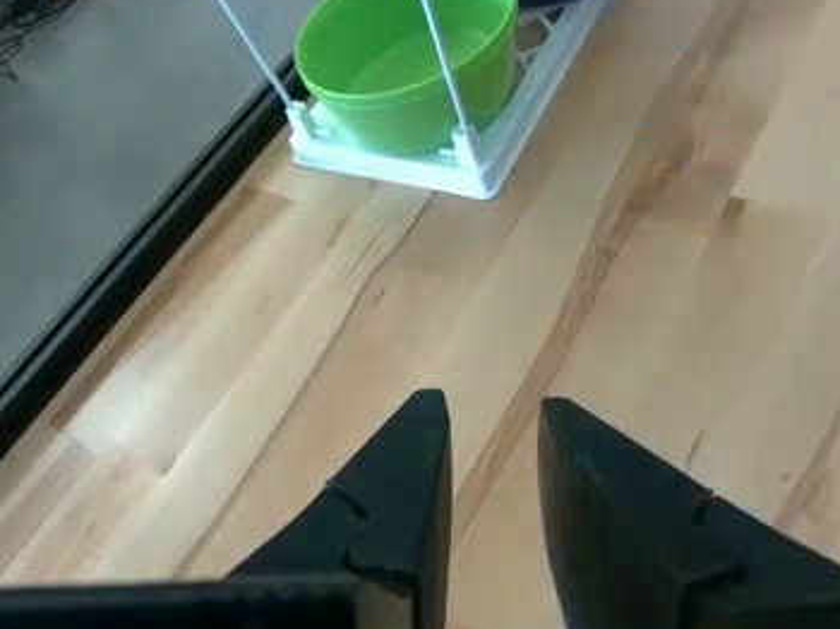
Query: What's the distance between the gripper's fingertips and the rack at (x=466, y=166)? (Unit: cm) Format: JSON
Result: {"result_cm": 29.8}
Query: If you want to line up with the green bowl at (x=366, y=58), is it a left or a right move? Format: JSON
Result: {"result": "left"}
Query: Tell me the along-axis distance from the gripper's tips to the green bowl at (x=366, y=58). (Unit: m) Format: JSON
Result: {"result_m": 0.386}
